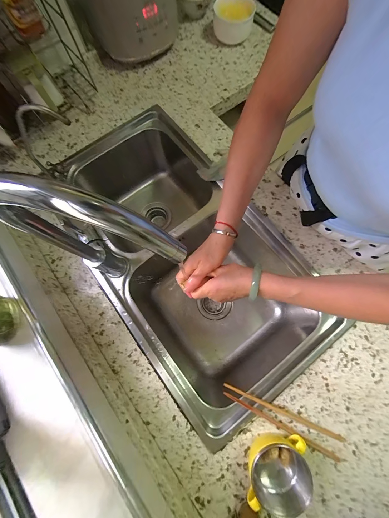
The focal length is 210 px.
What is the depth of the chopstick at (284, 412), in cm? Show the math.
Edges: (223, 384), (345, 440)
Real span ≈ 25.3 cm
Span in the image = √((345 - 223)² + (440 - 384)²) = 134 px
Depth = focal length · real span / span in the image = 210 · 25.3 / 134 = 39.6 cm
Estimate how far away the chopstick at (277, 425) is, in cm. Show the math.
Edges: (224, 392), (341, 460)
Real span ≈ 25.7 cm
Span in the image = √((341 - 224)² + (460 - 392)²) = 135 px
Depth = focal length · real span / span in the image = 210 · 25.7 / 135 = 40.0 cm
